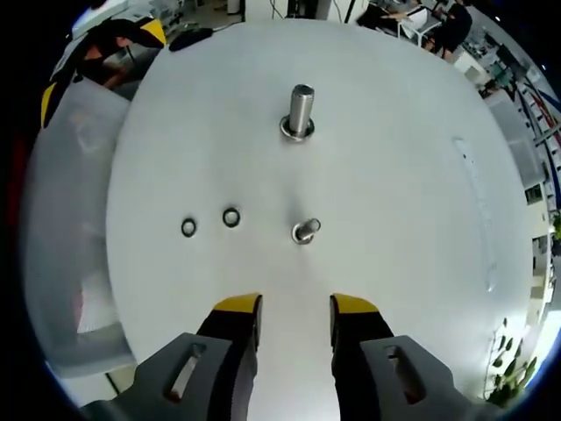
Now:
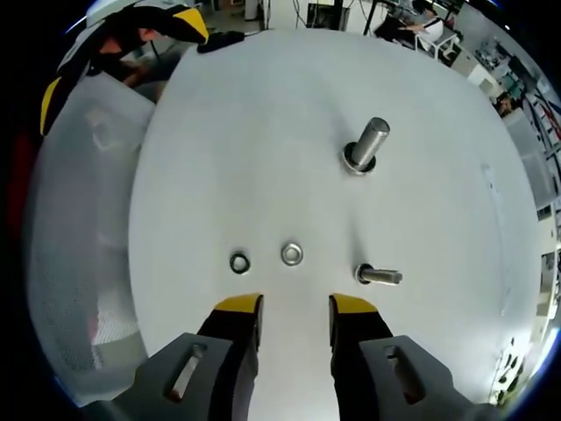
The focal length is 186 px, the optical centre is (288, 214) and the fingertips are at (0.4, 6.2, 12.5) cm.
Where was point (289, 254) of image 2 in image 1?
[230, 217]
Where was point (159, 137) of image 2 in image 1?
[133, 130]
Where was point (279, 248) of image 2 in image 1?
[221, 212]
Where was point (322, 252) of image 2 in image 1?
[259, 213]
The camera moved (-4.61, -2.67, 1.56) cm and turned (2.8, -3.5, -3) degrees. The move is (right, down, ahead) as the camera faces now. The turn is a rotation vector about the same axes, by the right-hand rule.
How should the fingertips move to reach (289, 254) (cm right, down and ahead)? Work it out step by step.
Match in image 1: (230, 217)
Lens distortion: small
Corrected for the turn = (230, 217) rotated by (-2.8, 3.5, 3) degrees = (242, 223)
Parallax in x = 242 - 289 = -47 px
Pixels from centre = 242 - 288 = -46 px
Depth = (focal length * move right - pixels from centre * move ahead) / parallax = (186 * (-4.61) - (-46) * 1.56) / (-47) = (-857.46 - (-71.76)) / (-47) = -785.7 / (-47) = 16.7 cm
Right of the camera = (x - centre x) * depth / focal length = (289 - 288) * 16.7 / 186 = 0.1 cm
Down from the camera = (y - centre y) * depth / focal length = (254 - 214) * 16.7 / 186 = 3.6 cm
From the fingertips = (right, down, depth) - fingertips = (0.1, 3.6, 16.7) - (0.4, 6.2, 12.5) = (-0.3, -2.6, 4.2) cm
Between the fingers? no
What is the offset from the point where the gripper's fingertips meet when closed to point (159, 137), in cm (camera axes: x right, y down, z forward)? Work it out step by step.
Match in image 1: (133, 130)
Lens distortion: too large to triangulate
Depth by eye ≈ 19.5 cm
Right of the camera ≈ -17.7 cm
Down from the camera ≈ -10.6 cm
From the fingertips = (right, down, depth) - fingertips = (-17.7, -10.6, 19.5) - (0.4, 6.2, 12.5) = (-18.1, -16.8, 7.0) cm
Between the fingers? no
